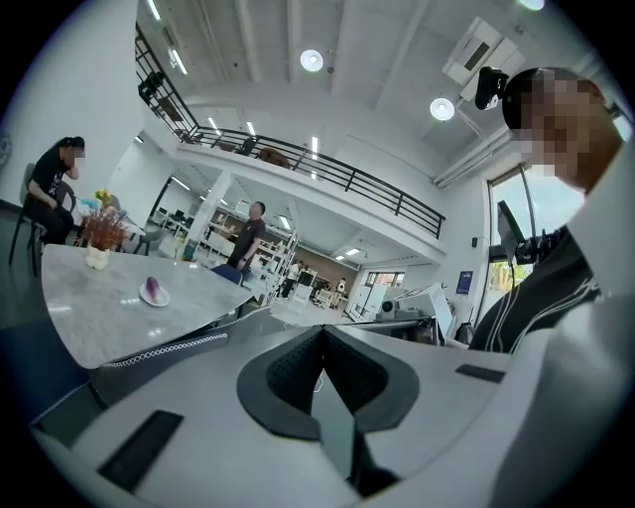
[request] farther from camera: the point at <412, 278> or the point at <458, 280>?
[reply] the point at <412, 278>
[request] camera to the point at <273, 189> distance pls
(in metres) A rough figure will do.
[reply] about 3.1 m
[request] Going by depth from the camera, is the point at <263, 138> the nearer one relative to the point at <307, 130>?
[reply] yep
